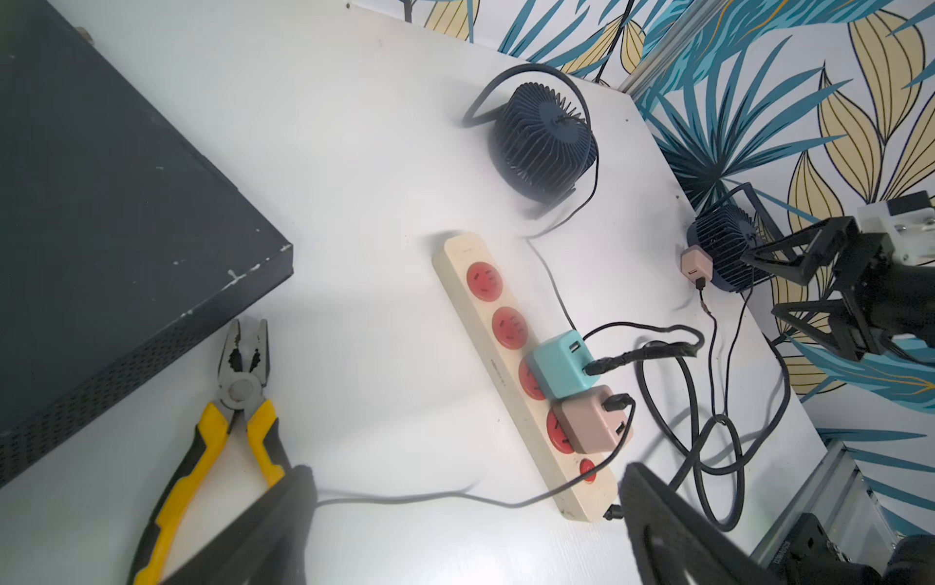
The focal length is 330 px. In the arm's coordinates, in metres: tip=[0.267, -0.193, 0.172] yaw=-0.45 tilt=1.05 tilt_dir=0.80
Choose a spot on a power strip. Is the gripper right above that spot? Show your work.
Power strip: at (485, 303)
Going straight down, the gripper lands at: (355, 479)
Offset right in the image ≈ 0.086 m
Offset up in the image ≈ 0.128 m
Image right, in the arm's axes = (cos(yaw), sin(yaw)) = (cos(-0.45), sin(-0.45)) = (0.900, -0.435)
Image up, in the arm's axes = (-sin(yaw), cos(yaw)) = (0.435, 0.900)
Move = offset right × image right + offset up × image up = 0.086 × (0.900, -0.435) + 0.128 × (0.435, 0.900) = (0.133, 0.078) m
New position = tip + move = (0.267, -0.193) + (0.133, 0.078) = (0.400, -0.115) m
Distance to move = √(0.133² + 0.078²) = 0.154 m
Lined up (within 0.02 m)? 0.154 ≥ 0.02, so no
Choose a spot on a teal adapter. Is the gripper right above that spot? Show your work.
Teal adapter: at (560, 358)
Going straight down, the gripper lands at: (355, 479)
Offset right in the image ≈ 0.127 m
Offset up in the image ≈ 0.076 m
Image right, in the arm's axes = (cos(yaw), sin(yaw)) = (cos(-0.45), sin(-0.45)) = (0.900, -0.435)
Image up, in the arm's axes = (-sin(yaw), cos(yaw)) = (0.435, 0.900)
Move = offset right × image right + offset up × image up = 0.127 × (0.900, -0.435) + 0.076 × (0.435, 0.900) = (0.147, 0.013) m
New position = tip + move = (0.267, -0.193) + (0.147, 0.013) = (0.414, -0.180) m
Distance to move = √(0.147² + 0.013²) = 0.148 m
Lined up (within 0.02 m)? 0.148 ≥ 0.02, so no
